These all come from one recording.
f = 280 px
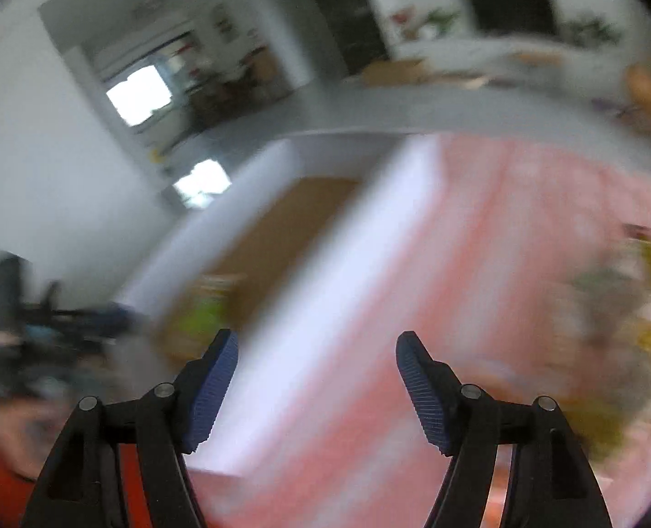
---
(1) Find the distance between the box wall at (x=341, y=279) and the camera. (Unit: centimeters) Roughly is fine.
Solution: 27
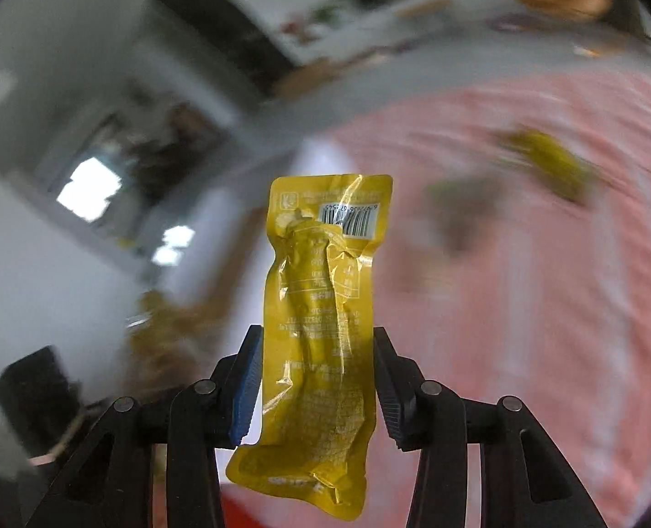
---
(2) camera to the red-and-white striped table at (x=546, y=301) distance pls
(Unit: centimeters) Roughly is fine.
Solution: 20
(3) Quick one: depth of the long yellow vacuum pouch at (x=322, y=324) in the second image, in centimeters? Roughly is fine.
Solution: 12
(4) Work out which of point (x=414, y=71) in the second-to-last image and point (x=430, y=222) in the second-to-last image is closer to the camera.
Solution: point (x=430, y=222) in the second-to-last image
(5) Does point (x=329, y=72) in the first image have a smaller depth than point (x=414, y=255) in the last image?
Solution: no
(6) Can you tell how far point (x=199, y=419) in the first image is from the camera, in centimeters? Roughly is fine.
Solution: 7
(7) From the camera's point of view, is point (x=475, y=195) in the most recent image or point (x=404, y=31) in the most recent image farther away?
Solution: point (x=404, y=31) in the most recent image
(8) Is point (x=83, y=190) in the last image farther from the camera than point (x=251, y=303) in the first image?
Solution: yes
